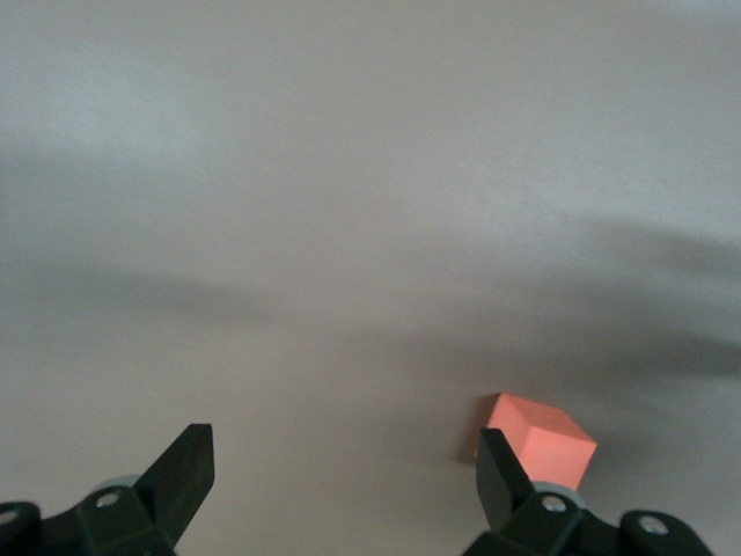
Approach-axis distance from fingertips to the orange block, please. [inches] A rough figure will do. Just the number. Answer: 6
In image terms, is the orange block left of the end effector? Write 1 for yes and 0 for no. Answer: 0
